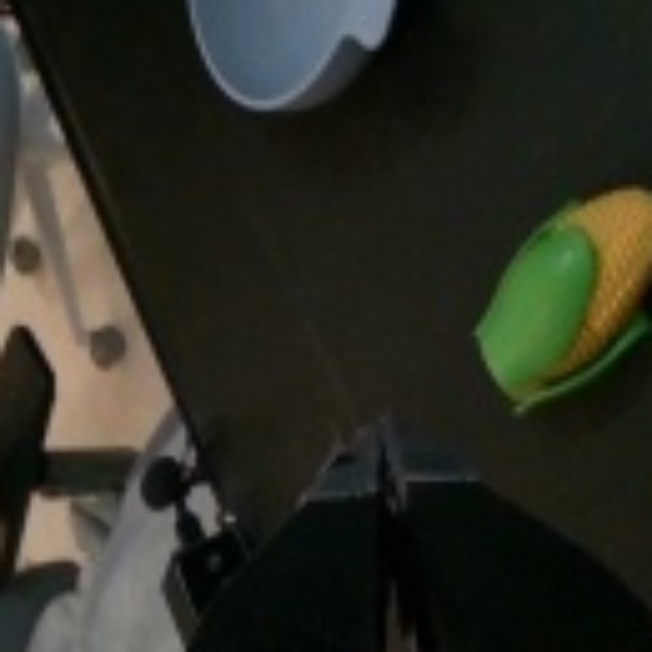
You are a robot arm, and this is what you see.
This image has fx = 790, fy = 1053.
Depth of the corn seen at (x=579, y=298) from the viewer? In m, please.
0.295 metres, roughly.
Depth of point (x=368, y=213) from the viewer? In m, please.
0.409 metres, roughly.
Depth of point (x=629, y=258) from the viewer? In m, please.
0.294 metres, roughly.
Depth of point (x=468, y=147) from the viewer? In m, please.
0.367 metres, roughly.
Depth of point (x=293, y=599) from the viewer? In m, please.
0.087 metres, roughly.
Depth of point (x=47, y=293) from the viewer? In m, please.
1.788 metres, roughly.
